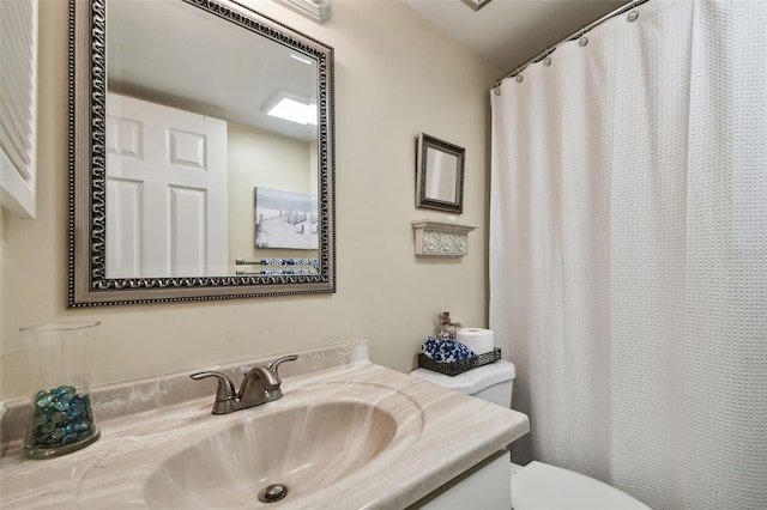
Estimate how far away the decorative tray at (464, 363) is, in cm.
119.0
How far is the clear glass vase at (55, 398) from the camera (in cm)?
57.8
